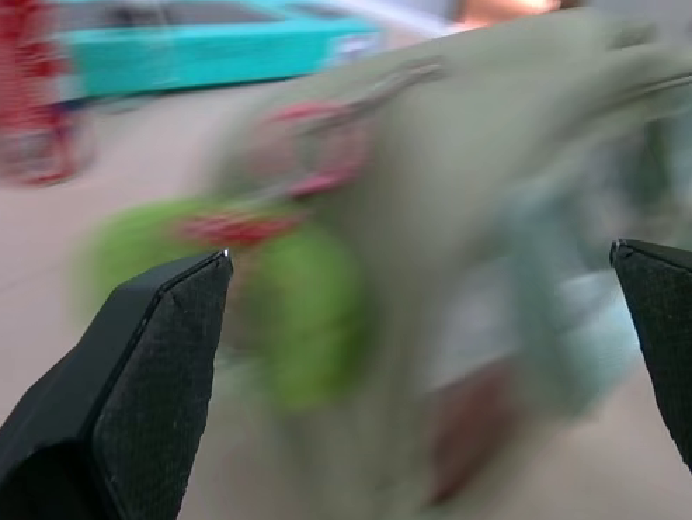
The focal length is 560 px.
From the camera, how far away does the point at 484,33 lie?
14.5 cm

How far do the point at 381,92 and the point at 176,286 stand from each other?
6.8 cm

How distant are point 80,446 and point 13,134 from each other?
337mm

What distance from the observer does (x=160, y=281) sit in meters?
0.081

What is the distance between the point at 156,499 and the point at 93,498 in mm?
11

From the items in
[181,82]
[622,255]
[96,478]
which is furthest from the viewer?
[181,82]

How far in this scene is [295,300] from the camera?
123 millimetres

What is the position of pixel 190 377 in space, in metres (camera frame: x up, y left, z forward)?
(-0.017, 0.023, 0.084)

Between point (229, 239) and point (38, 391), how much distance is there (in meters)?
0.058

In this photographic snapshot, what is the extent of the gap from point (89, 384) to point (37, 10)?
0.325m

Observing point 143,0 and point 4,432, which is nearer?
point 4,432

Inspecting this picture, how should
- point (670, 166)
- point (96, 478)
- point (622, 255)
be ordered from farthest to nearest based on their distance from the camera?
point (670, 166) → point (622, 255) → point (96, 478)

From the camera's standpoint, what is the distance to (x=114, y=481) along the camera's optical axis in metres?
0.062

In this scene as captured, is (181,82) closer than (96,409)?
No

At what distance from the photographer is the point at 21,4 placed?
0.995ft

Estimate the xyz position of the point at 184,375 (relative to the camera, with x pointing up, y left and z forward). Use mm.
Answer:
(-17, 23, 81)

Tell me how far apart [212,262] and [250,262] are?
0.092 feet

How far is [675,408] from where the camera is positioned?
8.1 cm

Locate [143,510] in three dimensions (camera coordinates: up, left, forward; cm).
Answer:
(-2.9, 2.4, 6.7)

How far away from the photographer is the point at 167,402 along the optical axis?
0.247 feet

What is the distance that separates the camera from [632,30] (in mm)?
158

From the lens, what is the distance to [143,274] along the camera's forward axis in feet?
0.280
